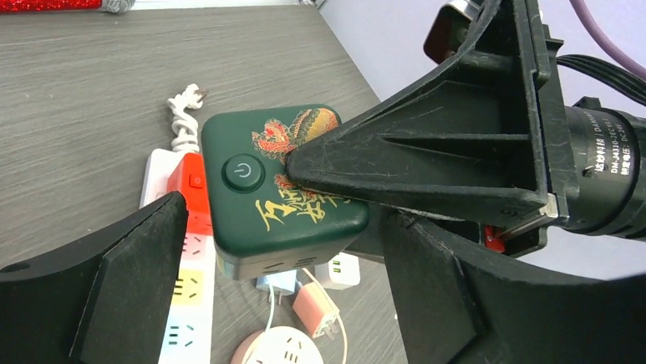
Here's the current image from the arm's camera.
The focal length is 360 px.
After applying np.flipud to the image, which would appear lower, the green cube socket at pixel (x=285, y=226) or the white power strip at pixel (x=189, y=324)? the green cube socket
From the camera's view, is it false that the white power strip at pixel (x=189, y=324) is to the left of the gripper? no
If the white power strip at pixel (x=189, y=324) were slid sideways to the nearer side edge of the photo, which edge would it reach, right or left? left
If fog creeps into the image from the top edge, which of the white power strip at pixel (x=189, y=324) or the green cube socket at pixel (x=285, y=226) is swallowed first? the green cube socket
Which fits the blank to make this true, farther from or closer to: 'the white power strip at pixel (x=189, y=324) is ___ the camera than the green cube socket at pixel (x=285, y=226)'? farther from
